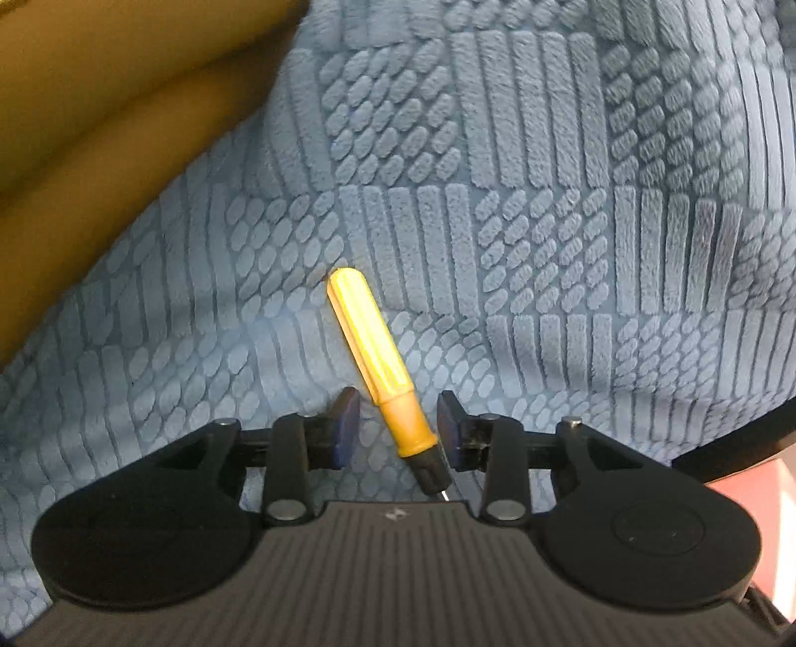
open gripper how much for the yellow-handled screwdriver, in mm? Approx. 20 millimetres.
